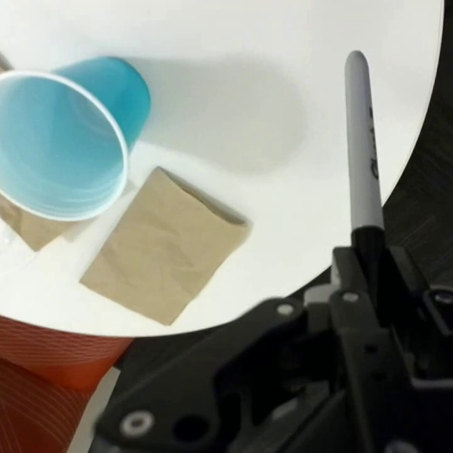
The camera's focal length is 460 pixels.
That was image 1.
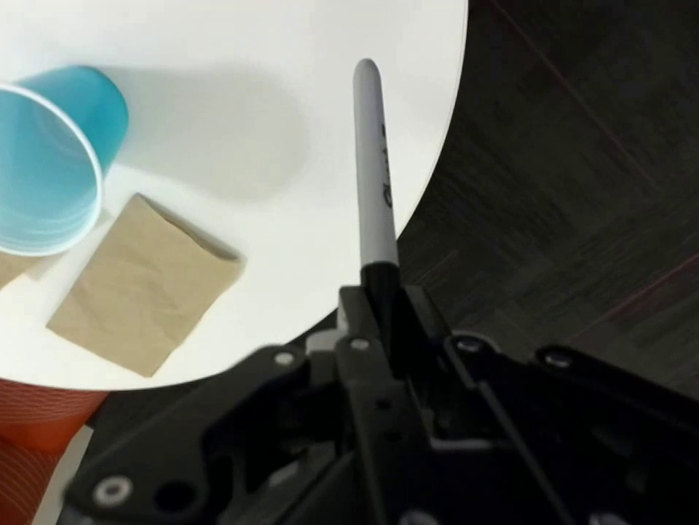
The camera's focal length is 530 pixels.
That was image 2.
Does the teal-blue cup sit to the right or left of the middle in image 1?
left
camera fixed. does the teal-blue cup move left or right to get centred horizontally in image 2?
right
